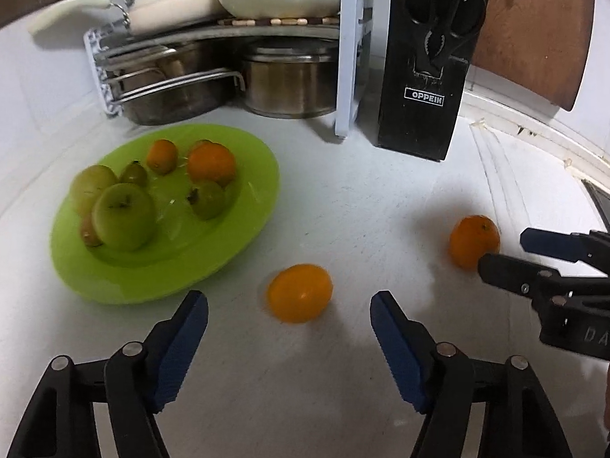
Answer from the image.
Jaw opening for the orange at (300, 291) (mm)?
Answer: 37 millimeters
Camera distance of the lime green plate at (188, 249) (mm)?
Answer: 184 millimeters
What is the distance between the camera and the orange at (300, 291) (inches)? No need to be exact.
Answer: 6 inches
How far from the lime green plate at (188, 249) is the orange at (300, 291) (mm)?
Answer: 89 millimeters
